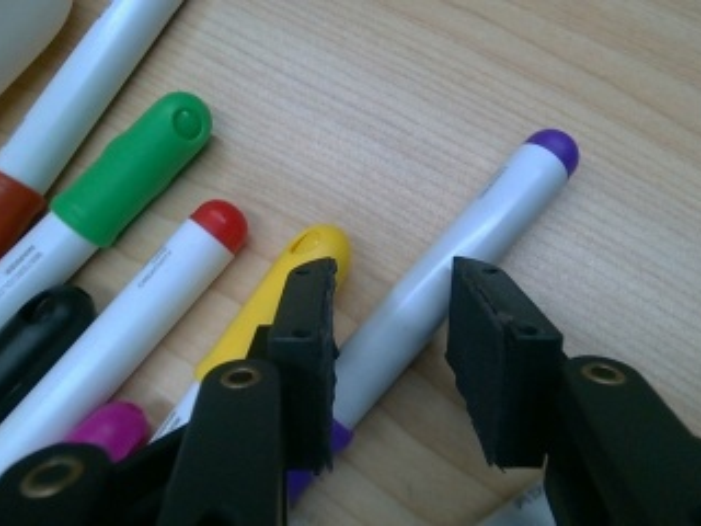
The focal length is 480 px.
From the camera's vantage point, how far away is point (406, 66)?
0.466 ft

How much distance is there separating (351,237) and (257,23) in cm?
7.8

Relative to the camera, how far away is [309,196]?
0.132 meters

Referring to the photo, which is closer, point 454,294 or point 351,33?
point 454,294

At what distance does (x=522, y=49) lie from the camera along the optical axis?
0.464 feet

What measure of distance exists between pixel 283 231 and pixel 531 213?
0.209 feet

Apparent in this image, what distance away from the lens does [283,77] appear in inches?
5.65

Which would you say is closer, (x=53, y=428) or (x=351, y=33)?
(x=53, y=428)

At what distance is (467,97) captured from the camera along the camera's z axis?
0.453 ft

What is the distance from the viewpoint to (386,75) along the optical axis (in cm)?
14.2

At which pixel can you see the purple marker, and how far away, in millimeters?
(469, 231), 113 millimeters

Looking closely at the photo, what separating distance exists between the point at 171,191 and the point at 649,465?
125mm

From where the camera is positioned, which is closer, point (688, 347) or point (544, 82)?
point (688, 347)

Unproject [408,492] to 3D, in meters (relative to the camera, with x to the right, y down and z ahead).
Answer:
(0.013, 0.053, 0.110)

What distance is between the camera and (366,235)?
0.128 meters

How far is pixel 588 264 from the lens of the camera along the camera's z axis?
0.122 m

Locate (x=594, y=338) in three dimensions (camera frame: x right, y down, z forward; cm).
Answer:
(6.0, 1.9, 11.7)

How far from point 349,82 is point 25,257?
0.099m
